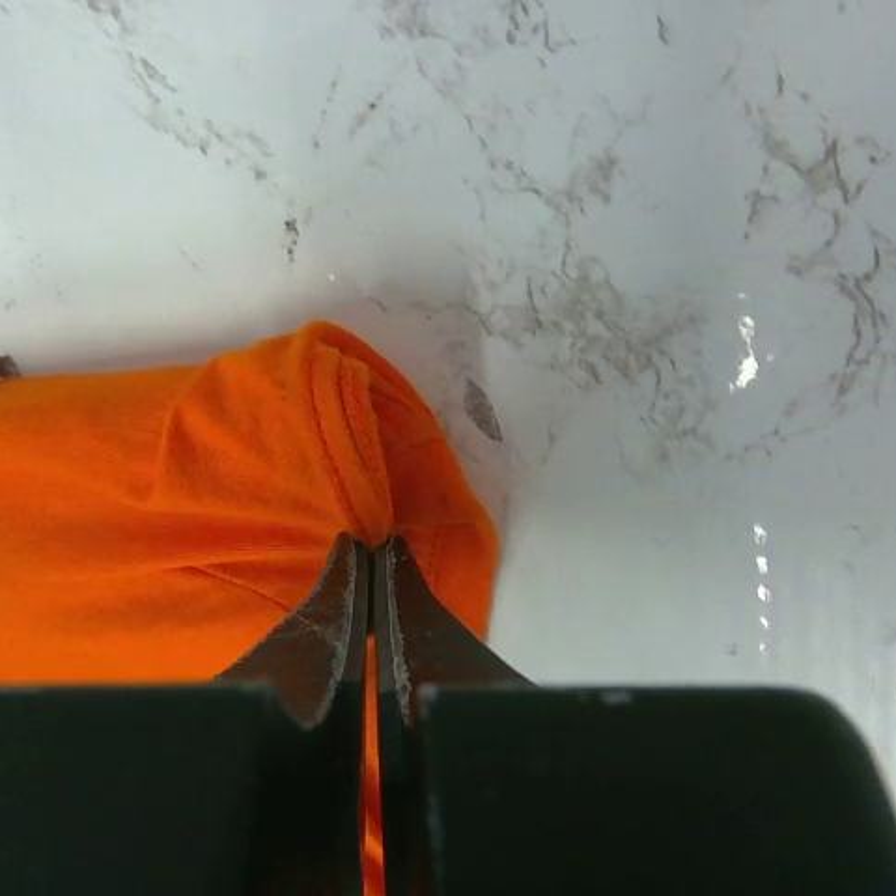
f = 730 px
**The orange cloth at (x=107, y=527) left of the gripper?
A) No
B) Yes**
B)

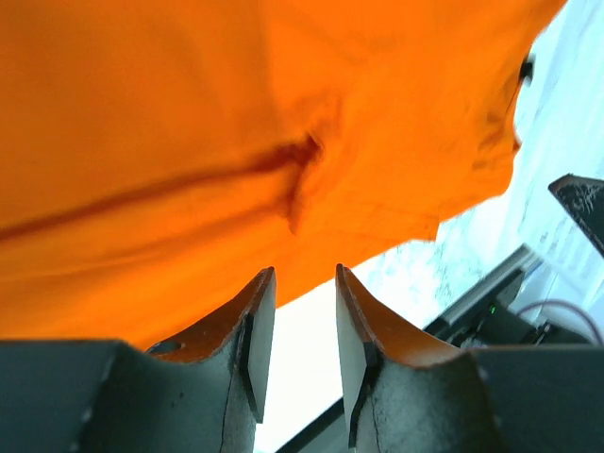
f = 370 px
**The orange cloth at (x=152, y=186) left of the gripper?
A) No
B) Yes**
B)

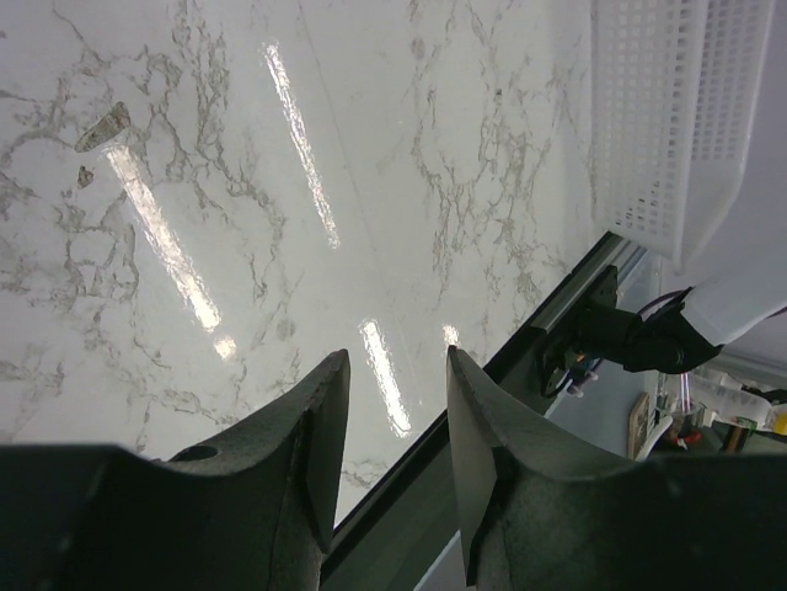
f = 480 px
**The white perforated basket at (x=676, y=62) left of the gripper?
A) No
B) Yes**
A)

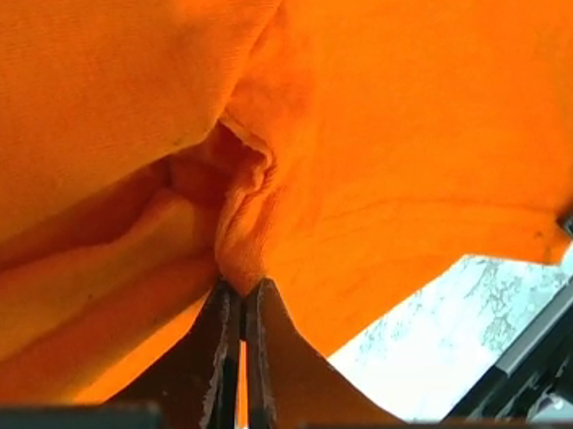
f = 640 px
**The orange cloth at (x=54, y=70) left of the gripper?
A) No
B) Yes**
B)

